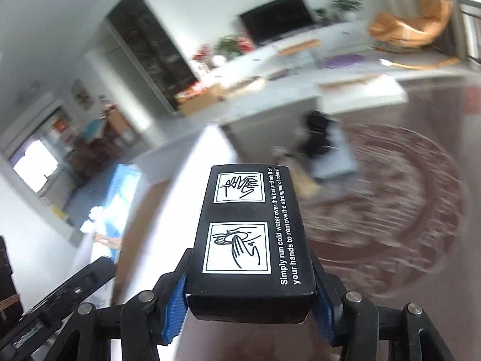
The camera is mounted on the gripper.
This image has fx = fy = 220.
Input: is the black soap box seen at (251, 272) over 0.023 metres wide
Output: yep
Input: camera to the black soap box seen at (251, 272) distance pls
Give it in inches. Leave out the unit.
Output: 3.7
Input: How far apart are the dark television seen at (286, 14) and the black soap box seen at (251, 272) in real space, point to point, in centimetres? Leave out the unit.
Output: 302.2
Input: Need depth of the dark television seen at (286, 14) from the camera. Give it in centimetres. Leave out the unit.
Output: 199.7
